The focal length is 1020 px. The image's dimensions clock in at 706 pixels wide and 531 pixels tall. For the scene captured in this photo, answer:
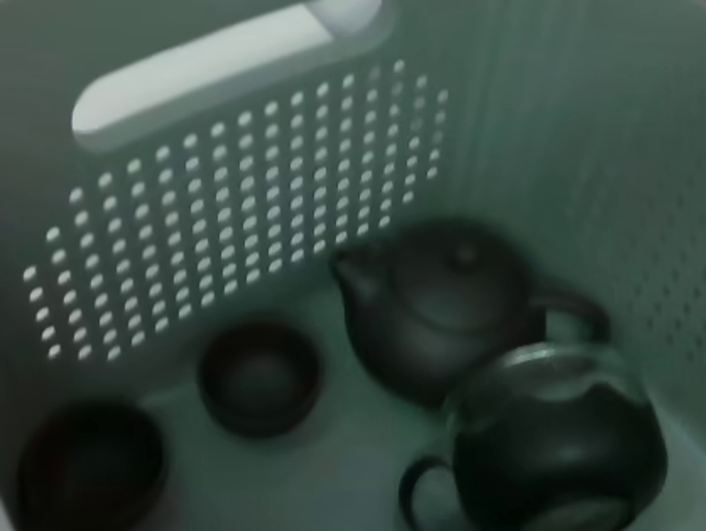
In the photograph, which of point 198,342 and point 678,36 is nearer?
point 678,36

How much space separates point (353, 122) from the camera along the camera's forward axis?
38.1 cm

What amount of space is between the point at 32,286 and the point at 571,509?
19.3 centimetres

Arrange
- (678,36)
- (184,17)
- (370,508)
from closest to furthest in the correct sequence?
(184,17) < (678,36) < (370,508)

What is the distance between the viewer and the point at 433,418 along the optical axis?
412mm

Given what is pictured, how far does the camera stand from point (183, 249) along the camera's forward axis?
374 millimetres

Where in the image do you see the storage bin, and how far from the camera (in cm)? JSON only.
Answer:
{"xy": [245, 197], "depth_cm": 37.4}

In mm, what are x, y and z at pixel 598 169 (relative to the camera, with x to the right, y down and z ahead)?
(98, -38, 403)

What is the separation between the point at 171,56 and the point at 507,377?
0.266 meters

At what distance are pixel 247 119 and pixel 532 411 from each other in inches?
5.42

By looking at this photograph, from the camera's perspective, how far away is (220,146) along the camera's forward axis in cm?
34.7

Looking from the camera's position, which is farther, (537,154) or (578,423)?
(537,154)

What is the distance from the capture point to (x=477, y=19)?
38.2 cm

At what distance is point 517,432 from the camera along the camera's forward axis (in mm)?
347

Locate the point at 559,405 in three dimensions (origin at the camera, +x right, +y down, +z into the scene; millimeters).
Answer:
(70, 47, 344)

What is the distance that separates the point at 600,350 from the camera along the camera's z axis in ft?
1.188

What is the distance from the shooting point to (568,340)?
0.420 m

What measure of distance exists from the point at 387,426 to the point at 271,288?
0.075m
